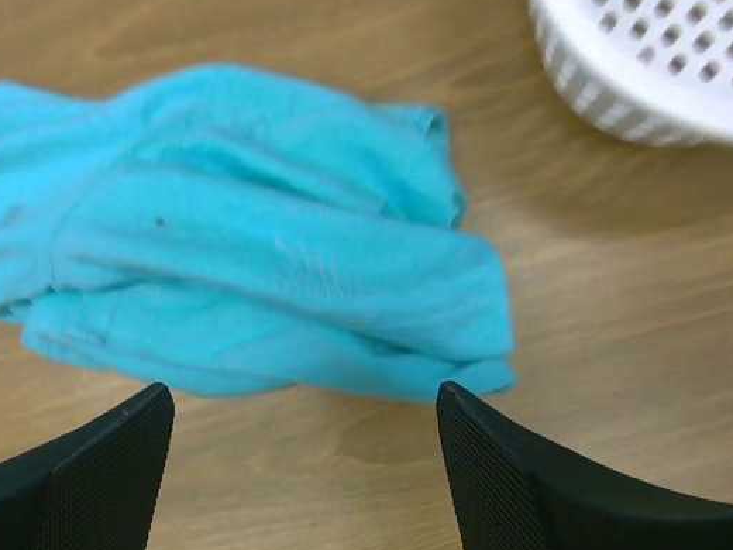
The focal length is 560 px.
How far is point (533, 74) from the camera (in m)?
0.232
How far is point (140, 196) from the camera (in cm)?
22.4
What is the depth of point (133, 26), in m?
0.265
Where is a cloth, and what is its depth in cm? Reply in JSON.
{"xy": [217, 229], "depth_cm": 21.7}
